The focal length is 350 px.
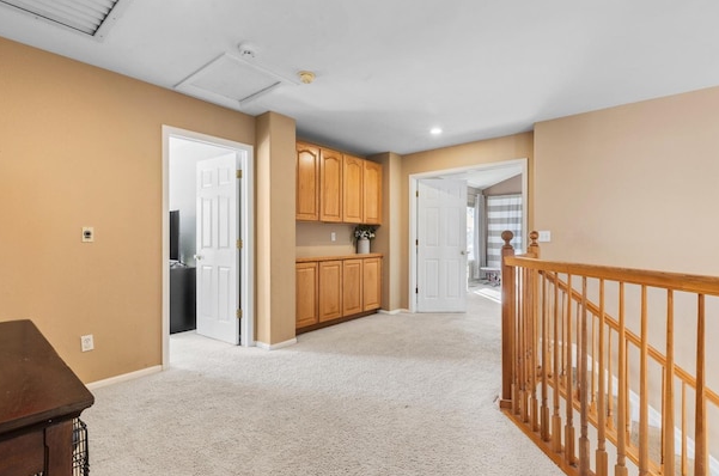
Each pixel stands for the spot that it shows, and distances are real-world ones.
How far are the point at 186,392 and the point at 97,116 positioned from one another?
7.08 ft

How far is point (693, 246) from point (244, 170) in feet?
13.8

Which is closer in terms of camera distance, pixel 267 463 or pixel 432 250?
pixel 267 463

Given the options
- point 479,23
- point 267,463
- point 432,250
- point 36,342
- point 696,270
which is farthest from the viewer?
point 432,250

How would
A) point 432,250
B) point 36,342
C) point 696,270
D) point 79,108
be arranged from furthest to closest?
point 432,250 → point 696,270 → point 79,108 → point 36,342

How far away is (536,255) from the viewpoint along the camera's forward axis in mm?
2654

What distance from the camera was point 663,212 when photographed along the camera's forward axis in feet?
10.3

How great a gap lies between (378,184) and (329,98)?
2.14m

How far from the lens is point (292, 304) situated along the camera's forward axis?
12.2 feet

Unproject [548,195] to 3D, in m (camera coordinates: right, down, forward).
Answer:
(2.04, -0.46, 3.75)

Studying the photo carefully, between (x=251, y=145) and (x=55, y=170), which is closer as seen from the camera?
(x=55, y=170)

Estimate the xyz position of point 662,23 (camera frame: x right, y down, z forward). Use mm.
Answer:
(1790, -1269, 2073)

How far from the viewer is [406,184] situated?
536 centimetres

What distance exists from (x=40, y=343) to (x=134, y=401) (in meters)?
1.57

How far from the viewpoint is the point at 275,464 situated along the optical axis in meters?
1.72

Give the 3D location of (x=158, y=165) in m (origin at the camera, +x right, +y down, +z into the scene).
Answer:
(-1.70, -0.61, 2.93)

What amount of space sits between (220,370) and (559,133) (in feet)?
13.3

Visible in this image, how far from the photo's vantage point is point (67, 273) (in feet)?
8.03

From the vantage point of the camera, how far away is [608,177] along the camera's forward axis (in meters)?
3.41

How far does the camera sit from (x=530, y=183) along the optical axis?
4.12 m

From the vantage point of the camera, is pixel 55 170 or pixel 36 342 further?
pixel 55 170

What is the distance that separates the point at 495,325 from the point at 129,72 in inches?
183

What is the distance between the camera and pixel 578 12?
197cm
